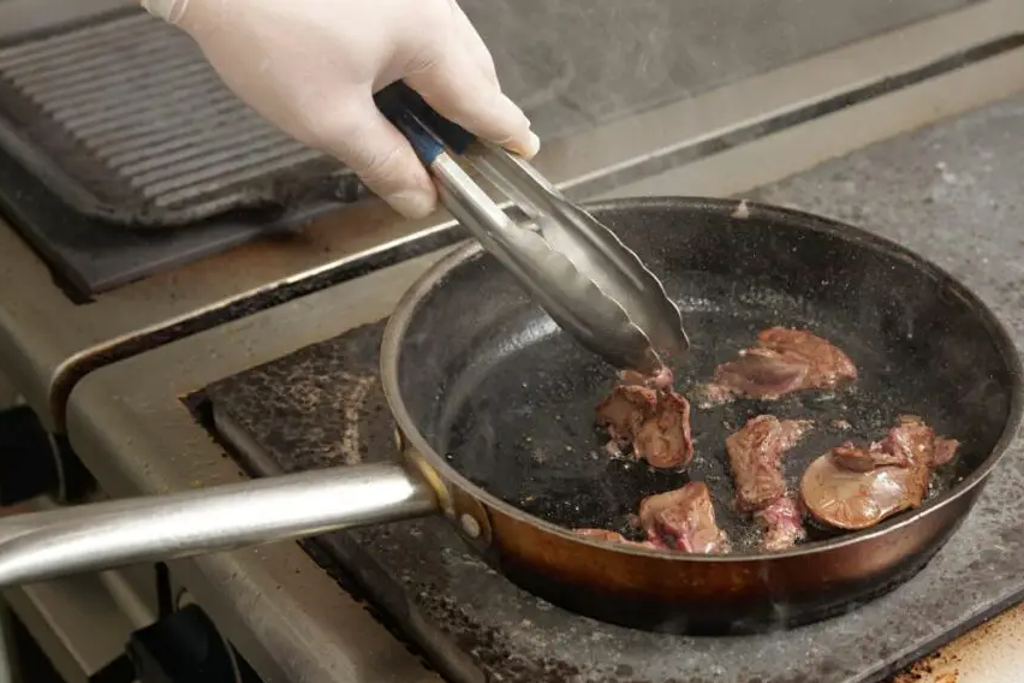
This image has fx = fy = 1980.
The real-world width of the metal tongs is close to 1.6in.
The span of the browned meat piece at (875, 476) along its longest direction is 2.7in.
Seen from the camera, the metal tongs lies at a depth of 34.8in.
